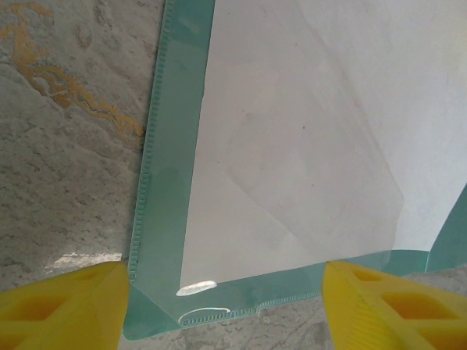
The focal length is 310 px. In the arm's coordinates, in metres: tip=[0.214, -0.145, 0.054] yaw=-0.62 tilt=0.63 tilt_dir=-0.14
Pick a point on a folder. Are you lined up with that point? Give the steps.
Folder: at (169, 171)
Where the gripper would land if lowered straight down: (171, 232)
Offset right in the image ~ -0.001 m
Offset up in the image ~ 0.027 m
Image right, in the arm's axes = (cos(yaw), sin(yaw)) = (cos(-0.62), sin(-0.62)) = (0.814, -0.581)
Image up, in the arm's axes = (-sin(yaw), cos(yaw)) = (0.581, 0.814)
Move = offset right * image right + offset up * image up = -0.001 * (0.814, -0.581) + 0.027 * (0.581, 0.814) = (0.015, 0.023) m
Target = tip + move = (0.214, -0.145) + (0.015, 0.023) = (0.229, -0.122) m
Distance to move = sqrt(0.015**2 + 0.023**2) = 0.027 m
Lined up (within 0.02 m)? 0.027 >= 0.02, so no
